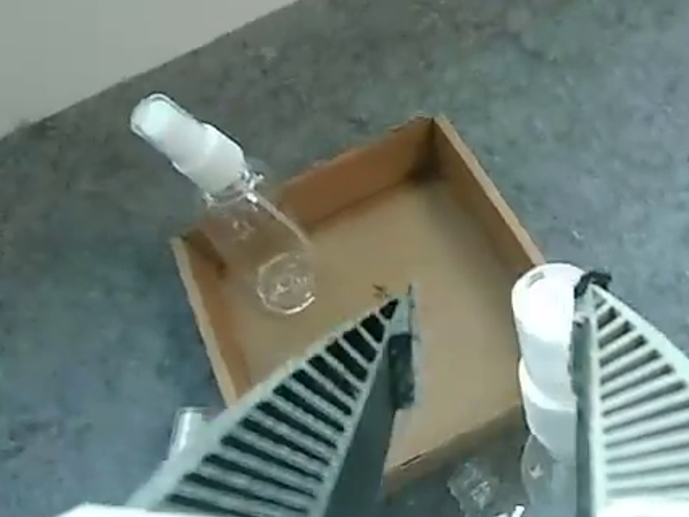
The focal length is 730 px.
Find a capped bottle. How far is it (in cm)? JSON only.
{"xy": [250, 226], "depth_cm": 32.1}
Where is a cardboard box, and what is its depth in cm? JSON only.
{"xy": [475, 210], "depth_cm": 38.3}
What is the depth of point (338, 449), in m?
0.097
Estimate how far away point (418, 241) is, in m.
0.394
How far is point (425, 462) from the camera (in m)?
0.306
